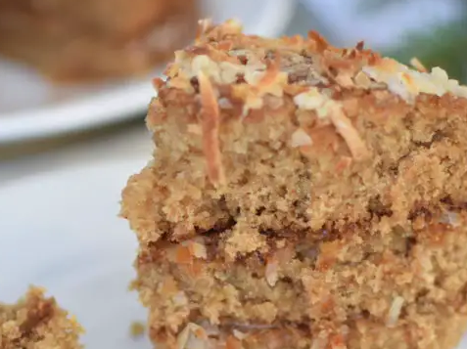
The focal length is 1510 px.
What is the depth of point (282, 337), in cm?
37.5
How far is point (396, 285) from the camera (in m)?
0.373
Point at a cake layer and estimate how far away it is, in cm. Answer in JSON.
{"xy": [305, 140], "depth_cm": 34.2}
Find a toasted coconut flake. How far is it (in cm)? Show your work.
Location: (210, 131)
Edges: (204, 74), (215, 184)
Apparent size = √((215 − 204)² + (184 − 74)²) = 111 px
Real size ≈ 2.5 cm
Distance from the camera = focal length × real size / apparent size = 1510 × 2.5 / 111 = 34.0 cm
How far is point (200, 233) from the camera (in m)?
0.363
